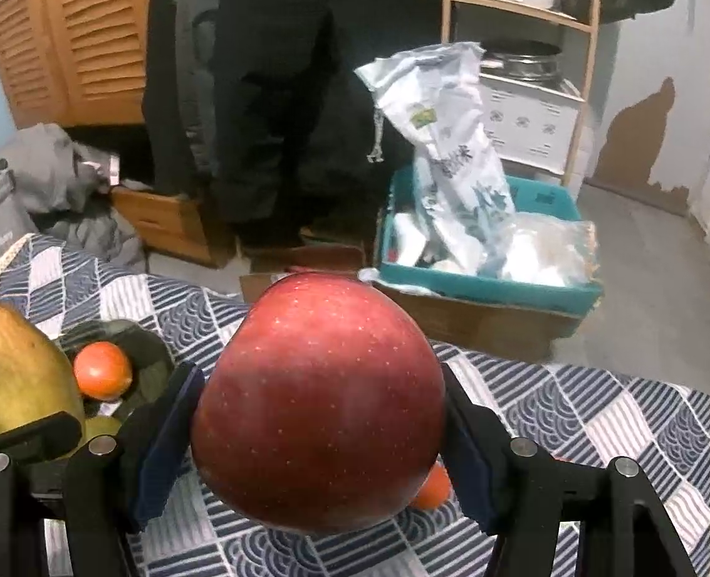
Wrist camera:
- the red apple near (319,399) depth from viewpoint: 71 mm
- the spot at pixel (573,254) z distance from camera: 511 mm
- nearest to cam (the spot at pixel (455,548)|the spot at pixel (446,116)): the spot at pixel (455,548)
- the spot at pixel (158,268) vs the spot at pixel (388,225) nearer: the spot at pixel (388,225)
- the spot at pixel (171,233) depth from viewpoint: 931 mm
- sensor-to-spot at pixel (532,124) distance: 630 mm
